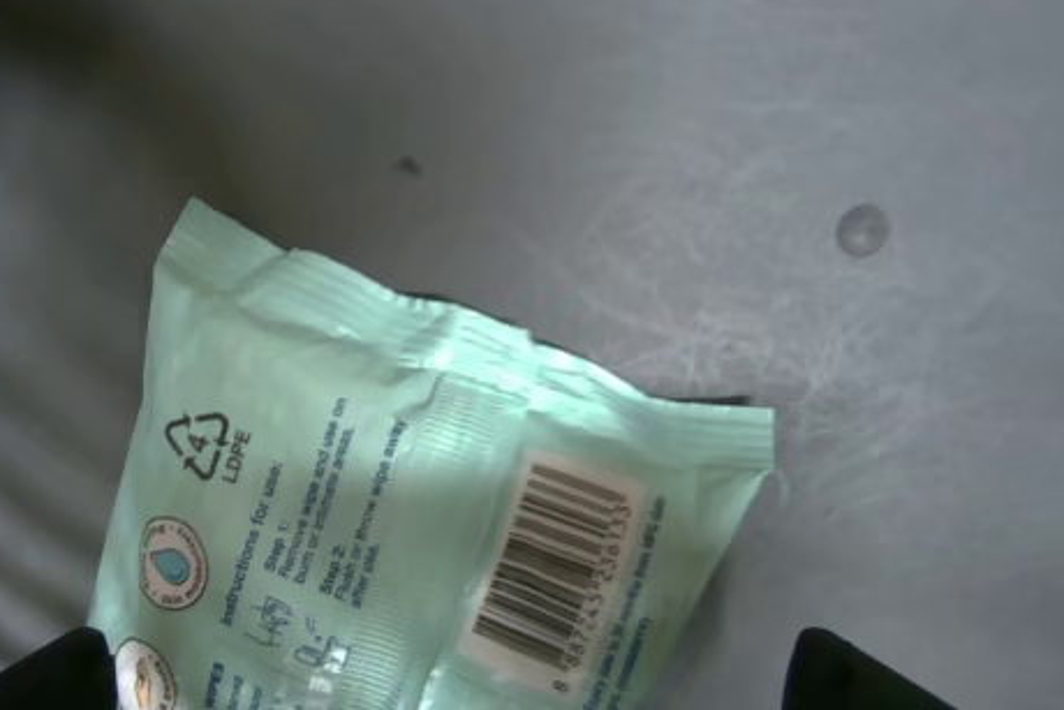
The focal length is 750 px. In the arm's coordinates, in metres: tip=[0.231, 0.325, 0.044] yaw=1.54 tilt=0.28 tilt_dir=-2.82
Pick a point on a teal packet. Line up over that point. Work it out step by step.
Teal packet: pixel (371, 600)
Spot straight below the gripper: (436, 642)
Gap right in the picture ≈ -0.009 m
Gap up in the picture ≈ 0.006 m
Picture right, in the arm's axes = (cos(yaw), sin(yaw)) = (cos(1.54), sin(1.54)) = (0.031, 1.000)
Picture up, in the arm's axes = (-sin(yaw), cos(yaw)) = (-1.000, 0.031)
Move = gap right * picture right + gap up * picture up = -0.009 * (0.031, 1.000) + 0.006 * (-1.000, 0.031) = (-0.006, -0.009) m
Target = tip + move = (0.231, 0.325) + (-0.006, -0.009) = (0.225, 0.316) m
Length of the move = sqrt((-0.006)^2 + (-0.009)^2) = 0.011 m
Already lined up (within 0.02 m)? 0.011 < 0.02, so yes
